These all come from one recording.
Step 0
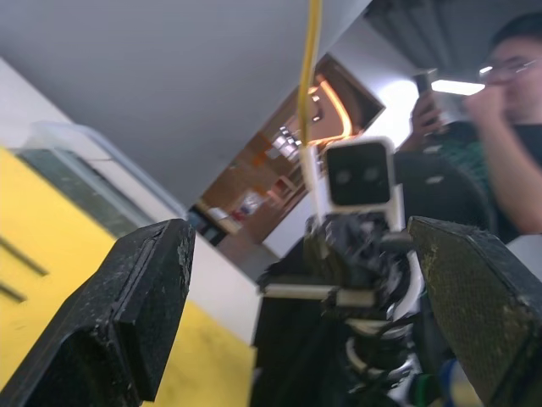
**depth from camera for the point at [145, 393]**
Approximately 6.8 cm

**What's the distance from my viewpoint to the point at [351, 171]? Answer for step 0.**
Approximately 22.1 cm

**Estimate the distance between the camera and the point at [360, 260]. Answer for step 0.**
Approximately 18.2 cm

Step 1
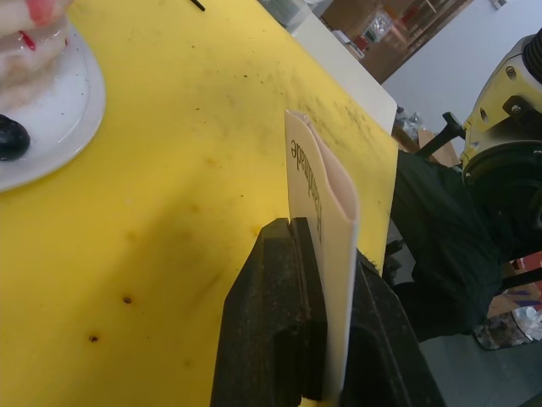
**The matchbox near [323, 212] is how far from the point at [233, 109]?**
Approximately 15.7 cm

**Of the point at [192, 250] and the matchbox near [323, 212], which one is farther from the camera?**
The point at [192, 250]

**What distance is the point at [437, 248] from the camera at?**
Approximately 91.6 cm

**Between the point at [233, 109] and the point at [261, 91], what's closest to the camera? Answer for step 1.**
The point at [233, 109]

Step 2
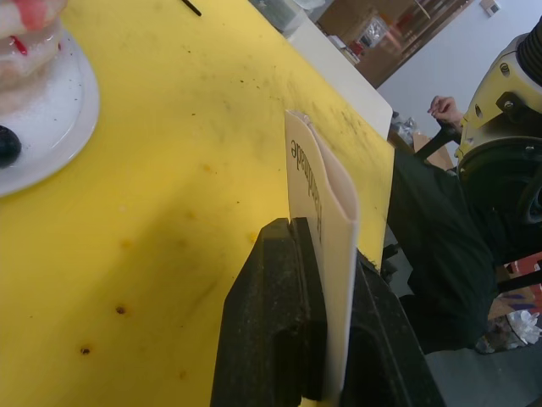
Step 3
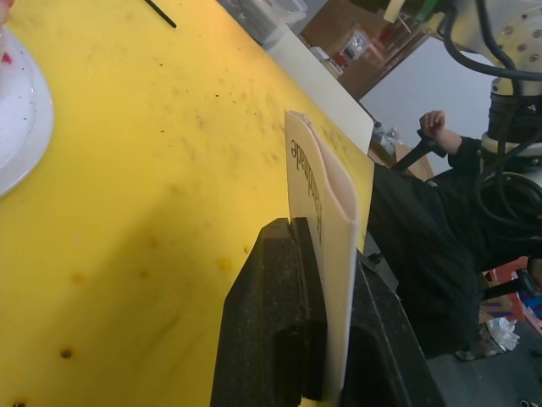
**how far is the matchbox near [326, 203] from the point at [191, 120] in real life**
Approximately 15.2 cm

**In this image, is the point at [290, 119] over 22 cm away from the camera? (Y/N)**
N

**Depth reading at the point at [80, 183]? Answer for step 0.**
Approximately 40.3 cm

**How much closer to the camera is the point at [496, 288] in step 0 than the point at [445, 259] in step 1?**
82.6 cm

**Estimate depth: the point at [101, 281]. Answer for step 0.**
Approximately 6.6 cm

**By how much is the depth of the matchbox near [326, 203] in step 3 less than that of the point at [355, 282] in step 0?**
12.0 cm

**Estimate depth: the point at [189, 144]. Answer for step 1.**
Approximately 16.5 cm

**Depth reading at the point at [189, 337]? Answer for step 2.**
Approximately 11.1 cm

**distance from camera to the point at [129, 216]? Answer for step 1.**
Approximately 12.2 cm

